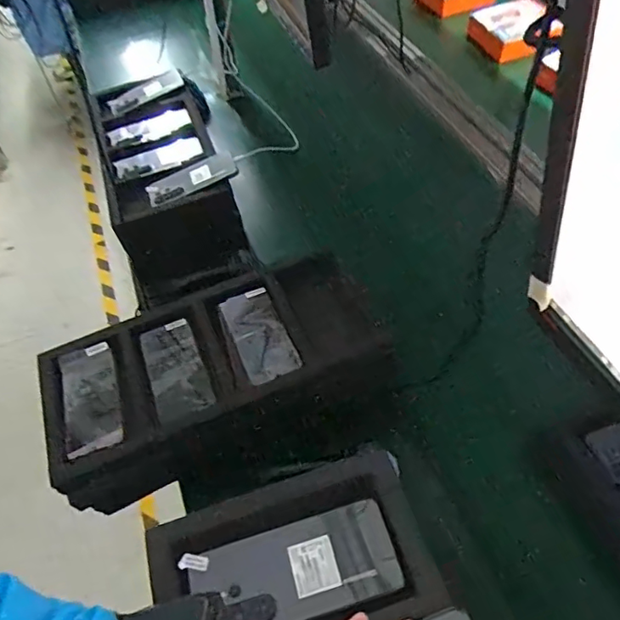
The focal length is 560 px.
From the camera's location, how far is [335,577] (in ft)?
1.473

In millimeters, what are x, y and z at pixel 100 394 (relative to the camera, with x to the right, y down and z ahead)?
(-288, 116, 767)

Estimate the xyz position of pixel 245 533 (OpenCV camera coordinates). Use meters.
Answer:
(-0.055, 0.190, 0.474)

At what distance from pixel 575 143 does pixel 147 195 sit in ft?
2.845

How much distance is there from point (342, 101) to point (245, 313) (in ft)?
2.499

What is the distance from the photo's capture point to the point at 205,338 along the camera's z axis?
834 millimetres

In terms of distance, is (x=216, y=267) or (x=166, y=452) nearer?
(x=166, y=452)

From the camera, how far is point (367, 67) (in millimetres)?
1261

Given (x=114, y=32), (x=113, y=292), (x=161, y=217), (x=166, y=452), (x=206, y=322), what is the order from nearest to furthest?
1. (x=166, y=452)
2. (x=206, y=322)
3. (x=161, y=217)
4. (x=114, y=32)
5. (x=113, y=292)

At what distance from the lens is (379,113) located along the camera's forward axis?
1355 millimetres

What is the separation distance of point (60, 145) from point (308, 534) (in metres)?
2.646

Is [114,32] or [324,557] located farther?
[114,32]

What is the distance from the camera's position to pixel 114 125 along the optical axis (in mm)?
1185

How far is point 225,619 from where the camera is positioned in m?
0.432

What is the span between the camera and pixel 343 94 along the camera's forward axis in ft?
4.367

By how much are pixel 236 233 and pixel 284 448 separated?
1.404 feet

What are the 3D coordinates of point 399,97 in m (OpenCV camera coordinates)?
(0.209, -0.497, 1.304)

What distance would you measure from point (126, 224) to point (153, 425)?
404 millimetres

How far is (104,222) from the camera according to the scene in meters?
2.279

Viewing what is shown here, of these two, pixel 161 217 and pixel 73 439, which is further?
pixel 161 217

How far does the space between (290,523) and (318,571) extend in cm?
4.4

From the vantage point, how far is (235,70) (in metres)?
1.282

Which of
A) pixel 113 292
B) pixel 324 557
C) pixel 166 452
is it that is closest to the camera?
pixel 324 557
